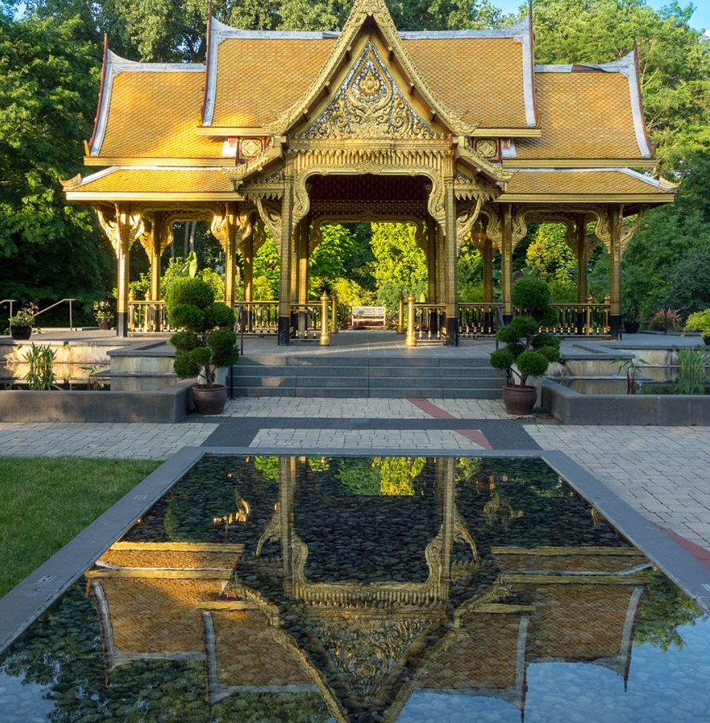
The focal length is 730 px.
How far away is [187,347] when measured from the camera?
12417 mm

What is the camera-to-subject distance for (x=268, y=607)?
4.24 metres

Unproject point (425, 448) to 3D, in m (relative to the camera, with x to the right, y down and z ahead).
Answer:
(0.89, 1.11, 9.26)

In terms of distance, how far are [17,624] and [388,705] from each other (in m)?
2.14

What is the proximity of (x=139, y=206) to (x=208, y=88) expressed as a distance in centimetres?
455

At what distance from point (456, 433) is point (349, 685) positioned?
24.3 ft

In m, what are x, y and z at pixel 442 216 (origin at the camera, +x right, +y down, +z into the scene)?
(2.13, -3.54, 17.67)

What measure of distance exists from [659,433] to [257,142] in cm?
1556

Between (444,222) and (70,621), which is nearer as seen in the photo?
(70,621)

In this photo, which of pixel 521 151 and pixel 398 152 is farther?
pixel 521 151

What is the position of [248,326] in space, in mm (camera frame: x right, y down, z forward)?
(-3162, -1023, 21455)

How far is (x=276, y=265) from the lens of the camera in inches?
1232

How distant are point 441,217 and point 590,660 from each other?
586 inches

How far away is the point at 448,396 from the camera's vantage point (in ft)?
46.3

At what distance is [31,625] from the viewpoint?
13.2 feet

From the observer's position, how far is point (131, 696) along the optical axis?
3.31 metres

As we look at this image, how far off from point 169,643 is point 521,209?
62.7 ft

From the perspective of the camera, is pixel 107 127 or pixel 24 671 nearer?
pixel 24 671

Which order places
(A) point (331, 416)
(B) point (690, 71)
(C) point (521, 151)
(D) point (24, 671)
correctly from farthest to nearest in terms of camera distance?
(B) point (690, 71) → (C) point (521, 151) → (A) point (331, 416) → (D) point (24, 671)

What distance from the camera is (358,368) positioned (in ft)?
48.7

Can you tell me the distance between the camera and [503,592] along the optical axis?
4.52 metres

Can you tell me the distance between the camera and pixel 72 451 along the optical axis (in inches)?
360

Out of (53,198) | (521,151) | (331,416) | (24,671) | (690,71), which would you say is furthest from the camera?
(690,71)
